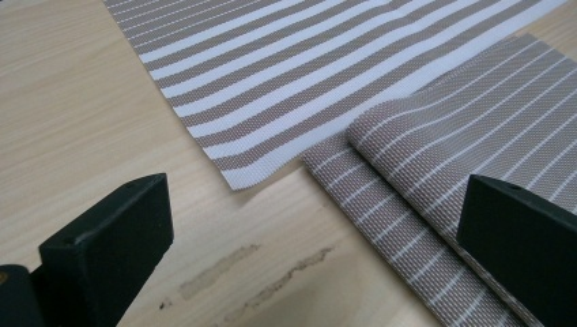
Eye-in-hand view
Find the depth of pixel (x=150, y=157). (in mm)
The camera is 189 mm from pixel (x=150, y=157).

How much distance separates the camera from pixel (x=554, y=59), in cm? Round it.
Maybe 25 cm.

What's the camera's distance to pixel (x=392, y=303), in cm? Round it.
It's 15 cm away.

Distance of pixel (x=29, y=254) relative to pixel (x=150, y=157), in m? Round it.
approx 0.08 m

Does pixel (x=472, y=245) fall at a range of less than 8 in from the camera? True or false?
true

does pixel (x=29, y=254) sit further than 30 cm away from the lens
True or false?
false

